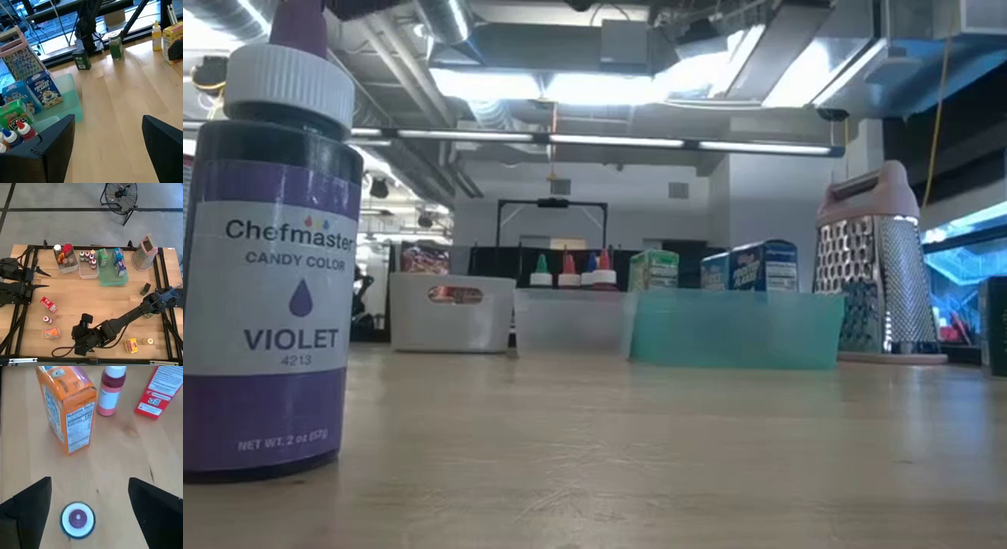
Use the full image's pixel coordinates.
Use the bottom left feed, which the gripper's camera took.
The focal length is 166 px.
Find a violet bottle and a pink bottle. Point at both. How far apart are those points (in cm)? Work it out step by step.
Violet bottle: at (77, 519), depth ≈ 13.6 cm
Pink bottle: at (110, 391), depth ≈ 24.4 cm
Difference across the image ≈ 15.7 cm
Depth difference = 24.4 − 13.6 = 10.8 cm
Total distance = √(difference across the image² + depth difference²) = √(15.7² + 10.8²) = 19.1 cm
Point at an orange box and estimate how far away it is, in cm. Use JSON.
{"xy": [66, 403], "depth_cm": 16.1}
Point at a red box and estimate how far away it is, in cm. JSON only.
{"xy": [162, 391], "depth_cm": 23.7}
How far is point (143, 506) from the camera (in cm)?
8.8
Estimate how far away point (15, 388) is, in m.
0.33
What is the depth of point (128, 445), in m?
0.28
